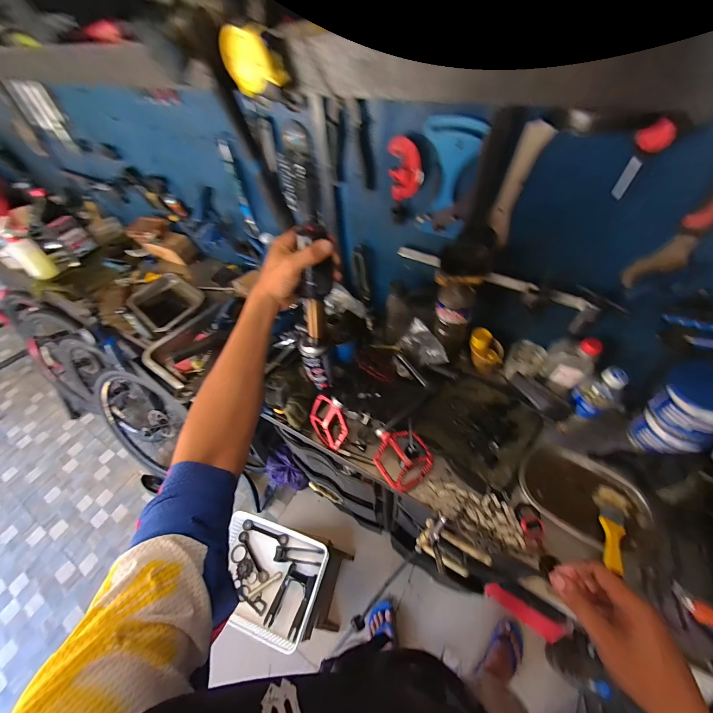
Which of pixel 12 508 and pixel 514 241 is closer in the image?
pixel 514 241

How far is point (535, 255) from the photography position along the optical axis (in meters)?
0.554

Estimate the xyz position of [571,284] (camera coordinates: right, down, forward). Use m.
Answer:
(0.388, -0.131, 0.548)

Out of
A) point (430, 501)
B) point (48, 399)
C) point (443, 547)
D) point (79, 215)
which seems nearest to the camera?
point (430, 501)

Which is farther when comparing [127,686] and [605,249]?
[605,249]

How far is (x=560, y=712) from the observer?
38.19 inches

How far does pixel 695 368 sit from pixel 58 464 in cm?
257.2

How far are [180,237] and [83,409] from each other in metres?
1.386

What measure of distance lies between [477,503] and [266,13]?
0.820 metres

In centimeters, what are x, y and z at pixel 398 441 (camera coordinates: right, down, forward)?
(8.9, 18.2, 65.2)

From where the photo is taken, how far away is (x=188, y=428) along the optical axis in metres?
0.354

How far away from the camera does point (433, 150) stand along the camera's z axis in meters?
0.518

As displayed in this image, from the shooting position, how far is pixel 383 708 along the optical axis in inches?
12.88

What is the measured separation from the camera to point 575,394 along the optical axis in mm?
642

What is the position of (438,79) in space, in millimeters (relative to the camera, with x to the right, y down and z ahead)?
(160, -542, 594)

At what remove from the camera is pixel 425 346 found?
75.2 centimetres

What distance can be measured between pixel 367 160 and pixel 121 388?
5.311 ft

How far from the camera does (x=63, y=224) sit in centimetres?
115.3

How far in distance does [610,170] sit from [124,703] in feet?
2.318

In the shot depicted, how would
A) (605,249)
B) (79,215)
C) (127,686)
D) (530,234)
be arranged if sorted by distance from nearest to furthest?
(127,686), (605,249), (530,234), (79,215)

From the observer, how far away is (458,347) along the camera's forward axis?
718 millimetres

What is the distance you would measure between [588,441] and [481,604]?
0.864 metres

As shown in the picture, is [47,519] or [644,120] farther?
[47,519]
